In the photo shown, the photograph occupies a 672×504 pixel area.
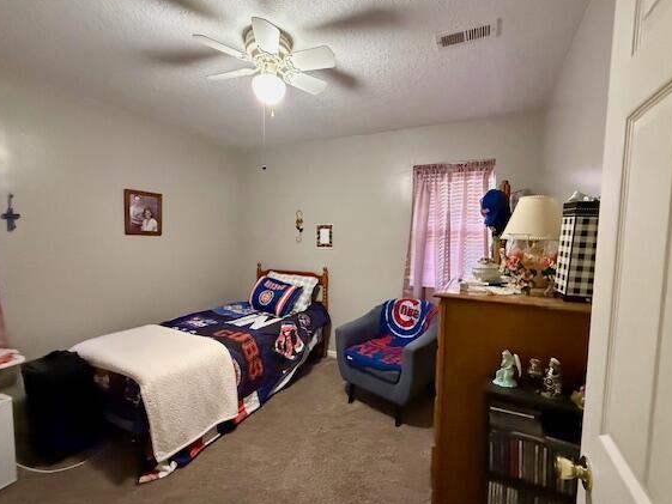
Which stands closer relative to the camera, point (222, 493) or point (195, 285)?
point (222, 493)

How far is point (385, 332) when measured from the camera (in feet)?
9.76

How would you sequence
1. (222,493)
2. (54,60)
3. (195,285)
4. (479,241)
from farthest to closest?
(195,285), (479,241), (54,60), (222,493)

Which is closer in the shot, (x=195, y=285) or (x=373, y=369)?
(x=373, y=369)

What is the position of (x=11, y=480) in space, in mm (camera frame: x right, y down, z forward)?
(-1767, 1255, 1784)

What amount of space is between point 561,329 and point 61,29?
9.16 feet

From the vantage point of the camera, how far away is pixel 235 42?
1.83 metres

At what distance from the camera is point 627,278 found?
53 centimetres

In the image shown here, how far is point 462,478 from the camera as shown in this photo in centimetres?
122

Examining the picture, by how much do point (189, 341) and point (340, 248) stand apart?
1.77m

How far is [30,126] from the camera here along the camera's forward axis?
234 cm

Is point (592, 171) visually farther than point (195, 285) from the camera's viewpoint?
No

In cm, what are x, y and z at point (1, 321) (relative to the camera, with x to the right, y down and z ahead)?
(-219, 46, 218)

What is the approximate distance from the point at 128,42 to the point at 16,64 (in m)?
0.95

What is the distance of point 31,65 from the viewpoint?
2.19 meters

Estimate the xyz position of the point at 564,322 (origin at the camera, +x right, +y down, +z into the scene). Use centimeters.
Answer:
(81, 25, 107)

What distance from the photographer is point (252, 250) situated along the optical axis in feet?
13.4

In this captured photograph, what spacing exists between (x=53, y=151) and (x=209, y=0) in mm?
1807

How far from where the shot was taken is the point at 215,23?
167 cm

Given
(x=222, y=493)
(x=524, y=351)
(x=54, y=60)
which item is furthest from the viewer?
(x=54, y=60)

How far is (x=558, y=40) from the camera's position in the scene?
1665mm

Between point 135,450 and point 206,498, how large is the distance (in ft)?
2.26

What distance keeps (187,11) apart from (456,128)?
2.26m
